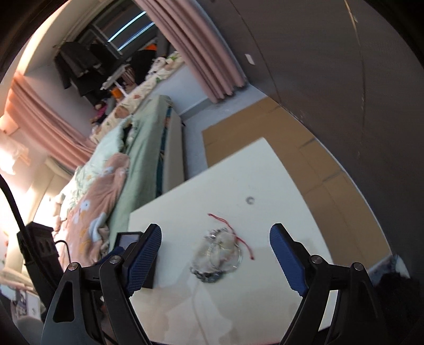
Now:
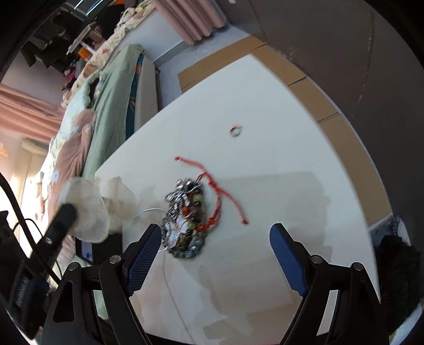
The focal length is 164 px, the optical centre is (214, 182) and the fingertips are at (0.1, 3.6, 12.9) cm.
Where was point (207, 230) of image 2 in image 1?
[228, 265]
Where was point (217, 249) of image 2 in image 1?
[234, 278]
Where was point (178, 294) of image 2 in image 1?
[200, 310]
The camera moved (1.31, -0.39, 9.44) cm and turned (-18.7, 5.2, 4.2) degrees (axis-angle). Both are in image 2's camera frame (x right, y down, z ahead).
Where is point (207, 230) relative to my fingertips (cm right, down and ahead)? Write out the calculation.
Match in image 1: (228, 265)
Lens distortion: too large to triangulate
Depth by eye: about 16.5 cm
Right of the camera: about -0.7 cm
Down from the camera: about 5.0 cm
From the fingertips = (right, down, depth) - fingertips = (-0.7, 5.0, 16.5) - (0.1, 3.6, 12.9) = (-0.8, 1.4, 3.6) cm
Between the fingers? no
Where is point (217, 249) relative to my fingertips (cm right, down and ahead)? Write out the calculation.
Match in image 1: (234, 278)
Lens distortion: too large to triangulate
Depth by eye: about 15.5 cm
Right of the camera: about 0.3 cm
Down from the camera: about 6.7 cm
From the fingertips = (right, down, depth) - fingertips = (0.3, 6.7, 15.5) - (0.1, 3.6, 12.9) = (0.2, 3.1, 2.6) cm
Between the fingers? no
